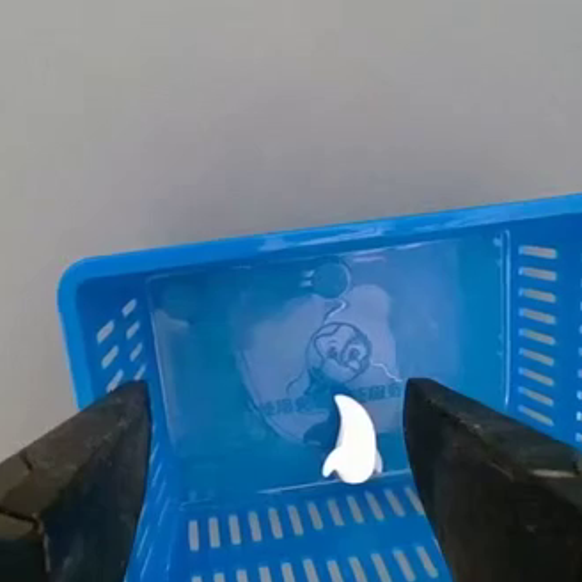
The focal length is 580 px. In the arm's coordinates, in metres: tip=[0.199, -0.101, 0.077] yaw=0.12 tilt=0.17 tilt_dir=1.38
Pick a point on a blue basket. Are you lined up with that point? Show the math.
Blue basket: at (515, 300)
Where the gripper would land: (237, 325)
Error right in the image ≈ 0.095 m
Error up in the image ≈ 0.008 m
Image right, in the arm's axes = (cos(yaw), sin(yaw)) = (cos(0.12), sin(0.12)) = (0.993, 0.120)
Image up, in the arm's axes = (-sin(yaw), cos(yaw)) = (-0.120, 0.993)
Move = error right × image right + error up × image up = 0.095 × (0.993, 0.120) + 0.008 × (-0.120, 0.993) = (0.093, 0.019) m
New position = tip + move = (0.199, -0.101) + (0.093, 0.019) = (0.292, -0.082) m
Distance to move = √(0.093² + 0.019²) = 0.095 m
Lined up (within 0.02 m)? 0.095 ≥ 0.02, so no
